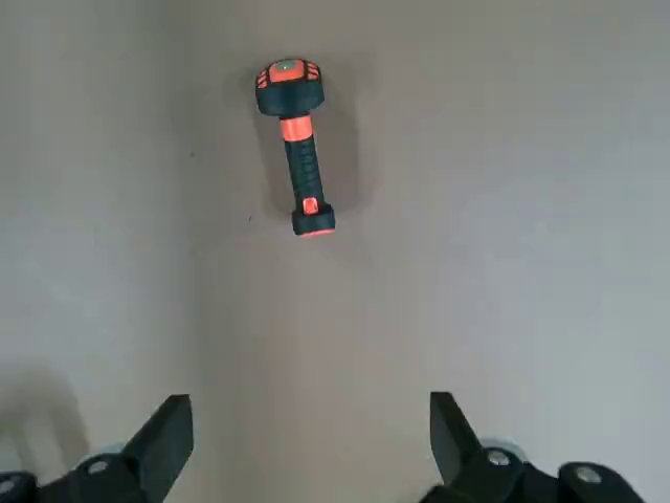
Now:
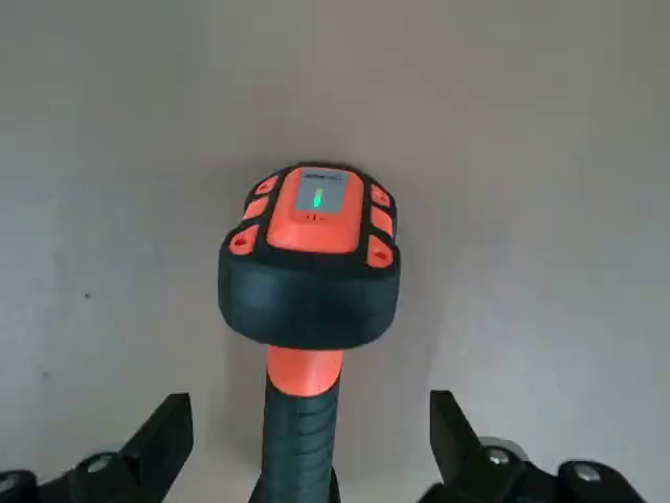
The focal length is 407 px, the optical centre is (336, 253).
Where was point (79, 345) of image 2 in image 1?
[195, 180]
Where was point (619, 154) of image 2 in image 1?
[414, 19]
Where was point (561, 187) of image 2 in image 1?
[393, 42]
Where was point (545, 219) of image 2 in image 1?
[390, 59]
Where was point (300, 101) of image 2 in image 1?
[266, 33]
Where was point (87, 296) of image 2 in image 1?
[193, 154]
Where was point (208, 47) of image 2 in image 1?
[218, 19]
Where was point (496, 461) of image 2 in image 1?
on the gripper
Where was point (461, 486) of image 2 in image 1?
on the gripper
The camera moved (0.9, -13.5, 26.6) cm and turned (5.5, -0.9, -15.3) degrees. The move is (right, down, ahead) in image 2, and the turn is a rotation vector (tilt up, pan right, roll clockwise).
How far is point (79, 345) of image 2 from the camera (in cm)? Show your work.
Same point in image 1: (195, 180)
Lens distortion: small
With the camera's turn undone = (195, 180) rotated by (-5.5, 0.9, 15.3) degrees = (223, 187)
Parallax in y = 187 - 345 = -158 px
Pixels from centre = 187 - 253 = -66 px
Depth = (focal length × move down - pixels from centre × move ahead) / parallax = (407 × (-13.5) - (-66) × 26.6) / (-158) = (-5494.5 - (-1755.6)) / (-158) = -3738.9 / (-158) = 23.7 cm
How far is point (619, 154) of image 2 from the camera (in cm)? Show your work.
Same point in image 1: (414, 19)
Lens distortion: small
With the camera's turn undone = (414, 19) rotated by (-5.5, 0.9, 15.3) degrees = (468, 95)
Parallax in x = 468 - 619 = -151 px
Pixels from centre = 468 - 336 = 132 px
Depth = (focal length × move right - pixels from centre × move ahead) / parallax = (407 × 0.9 - 132 × 26.6) / (-151) = (366.3 - 3511.2) / (-151) = -3144.9 / (-151) = 20.8 cm
